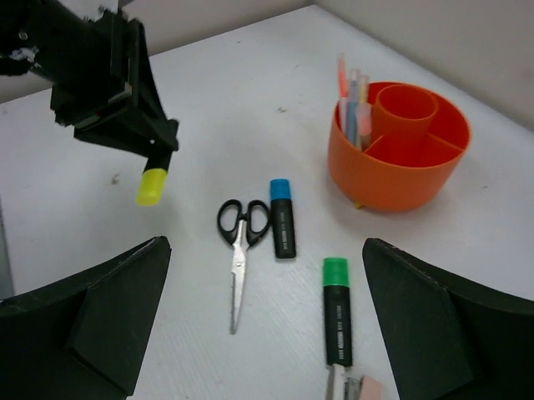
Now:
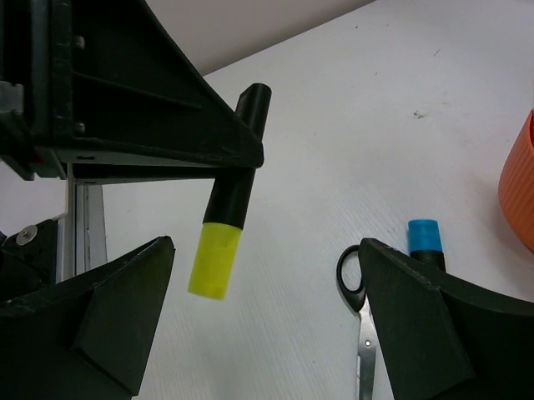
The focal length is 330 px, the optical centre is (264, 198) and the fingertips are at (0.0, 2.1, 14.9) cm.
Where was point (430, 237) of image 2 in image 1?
[284, 190]
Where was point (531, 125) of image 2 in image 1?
[337, 114]
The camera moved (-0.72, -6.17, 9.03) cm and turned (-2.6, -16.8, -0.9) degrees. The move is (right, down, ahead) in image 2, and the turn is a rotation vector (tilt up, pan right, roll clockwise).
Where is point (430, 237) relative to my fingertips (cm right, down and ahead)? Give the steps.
Match in image 1: (284, 190)
Lens distortion: small
With the camera's turn undone = (284, 190) rotated by (2.6, 16.8, 0.9) degrees = (386, 175)
Disparity in y = 175 − 237 = -62 px
Pixels from centre = 175 − 198 = -23 px
Depth = (focal length × move down − pixels from centre × move ahead) / disparity = (330 × (-6.17) − (-23) × 9.03) / (-62) = (-2036.1 − (-207.69)) / (-62) = -1828.41 / (-62) = 29.5 cm
Right of the camera ≈ 15.1 cm
Down from the camera ≈ 3.5 cm
Offset = (right, down, depth) − fingertips = (15.1, 3.5, 29.5) − (0.0, 2.1, 14.9) = (15.1, 1.4, 14.6) cm
If I closed now, would that point be between the fingertips? no
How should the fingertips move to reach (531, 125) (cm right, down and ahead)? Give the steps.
Match in image 1: (337, 114)
Lens distortion: small
With the camera's turn undone = (337, 114) rotated by (2.6, 16.8, 0.9) degrees = (453, 89)
Disparity in x = 453 − 531 = -78 px
Pixels from centre = 453 − 264 = 189 px
Depth = (focal length × move right − pixels from centre × move ahead) / disparity = (330 × (-0.72) − 189 × 9.03) / (-78) = (-237.6 − 1706.67) / (-78) = -1944.27 / (-78) = 24.9 cm
Right of the camera ≈ 20.5 cm
Down from the camera ≈ -5.6 cm
Offset = (right, down, depth) − fingertips = (20.5, -5.6, 24.9) − (0.0, 2.1, 14.9) = (20.5, -7.7, 10.0) cm
If I closed now, would that point be between the fingertips? no
